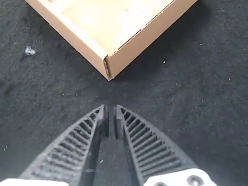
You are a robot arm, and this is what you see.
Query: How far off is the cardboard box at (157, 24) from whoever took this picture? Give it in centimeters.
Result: 20 cm
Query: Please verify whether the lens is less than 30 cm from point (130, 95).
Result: Yep
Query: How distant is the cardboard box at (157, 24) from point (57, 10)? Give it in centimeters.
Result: 9 cm
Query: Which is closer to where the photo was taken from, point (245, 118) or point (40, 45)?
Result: Point (245, 118)
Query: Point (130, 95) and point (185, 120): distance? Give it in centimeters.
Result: 6 cm
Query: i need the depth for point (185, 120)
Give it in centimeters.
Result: 21 cm
